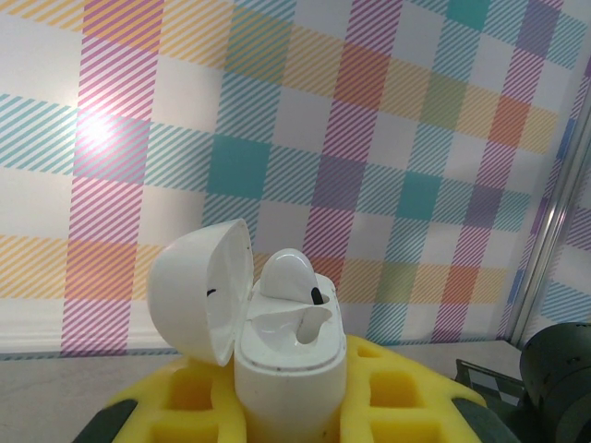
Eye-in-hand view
How far back from the lens is the surface at 128,304 (centimetres)? Just the number. Answer: 54.0
Give me the depth of the seated earbud at 287,275. Use centimetres. Just the number. Answer: 8.1
what is distance of the surface at 56,102 to the camera
Use centimetres. Just the number. Answer: 45.1
Looking at this photo, what's the depth of the surface at 560,155 (centimetres)? Just the number. Answer: 80.4
The surface at 234,146 and the surface at 494,265: how much farther off is the second one (centimetres)? Just the number. Answer: 27.5
Is the surface at 379,44 at less than 100 cm from the camera? (yes/no) Answer: yes
Estimate how far from the lens the surface at 193,252 is. Use centimetres. Just the number. Answer: 6.5
